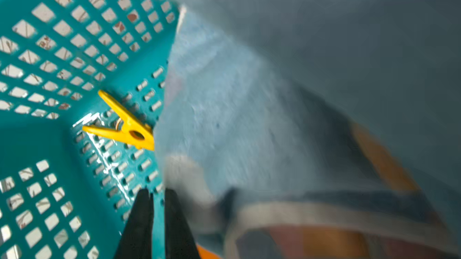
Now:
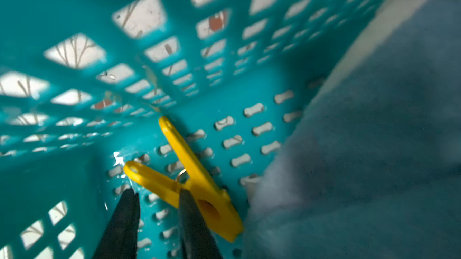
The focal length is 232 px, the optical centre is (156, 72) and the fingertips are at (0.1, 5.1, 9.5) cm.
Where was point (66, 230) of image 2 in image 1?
[50, 175]
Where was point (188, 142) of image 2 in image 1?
[121, 106]
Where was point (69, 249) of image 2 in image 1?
[53, 186]
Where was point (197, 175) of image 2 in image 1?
[128, 123]
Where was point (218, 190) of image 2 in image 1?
[142, 124]
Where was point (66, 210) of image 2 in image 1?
[48, 165]
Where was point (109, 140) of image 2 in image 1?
[71, 114]
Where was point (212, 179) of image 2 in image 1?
[140, 120]
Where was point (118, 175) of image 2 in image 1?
[81, 140]
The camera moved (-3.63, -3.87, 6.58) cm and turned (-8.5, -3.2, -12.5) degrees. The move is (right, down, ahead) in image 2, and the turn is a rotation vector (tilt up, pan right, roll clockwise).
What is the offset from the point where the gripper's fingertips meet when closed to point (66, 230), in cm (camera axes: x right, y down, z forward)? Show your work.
In image 1: (50, 175)
Lens distortion: small
Corrected for the turn = (50, 175) rotated by (8.5, 3.2, 12.5) degrees = (55, 113)
Shift in y = 113 − 230 = -117 px
Pixels from centre = 113 − 72 = 41 px
Depth = (focal length × move down − pixels from centre × move ahead) / shift = (232 × (-3.87) − 41 × 6.58) / (-117) = (-897.84 − 269.78) / (-117) = -1167.62 / (-117) = 10.0 cm
Right of the camera ≈ -3.9 cm
Down from the camera ≈ 6.4 cm
From the fingertips = (right, down, depth) − fingertips = (-3.9, 6.4, 10.0) − (0.1, 5.1, 9.5) = (-4.0, 1.3, 0.5) cm
Would closing now pinch that exact spot? maybe
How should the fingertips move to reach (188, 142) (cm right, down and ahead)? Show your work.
In image 1: (121, 106)
Lens distortion: small
Corrected for the turn = (121, 106) rotated by (8.5, 3.2, 12.5) degrees = (132, 65)
Shift in y = 65 − 142 = -77 px
Pixels from centre = 65 − 72 = -7 px
Depth = (focal length × move down − pixels from centre × move ahead) / shift = (232 × (-3.87) − (-7) × 6.58) / (-77) = (-897.84 − (-46.06)) / (-77) = -851.78 / (-77) = 11.1 cm
Right of the camera ≈ 1.5 cm
Down from the camera ≈ 3.1 cm
From the fingertips = (right, down, depth) − fingertips = (1.5, 3.1, 11.1) − (0.1, 5.1, 9.5) = (1.4, -2.0, 1.6) cm
Would closing now pinch that exact spot? no
